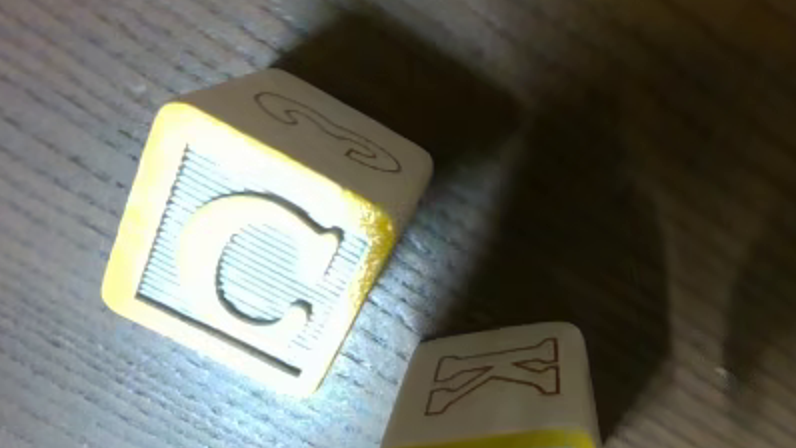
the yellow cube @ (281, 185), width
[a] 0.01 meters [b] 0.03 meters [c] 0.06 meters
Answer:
b
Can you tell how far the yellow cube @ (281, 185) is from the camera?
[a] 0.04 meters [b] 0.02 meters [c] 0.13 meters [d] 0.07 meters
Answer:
d
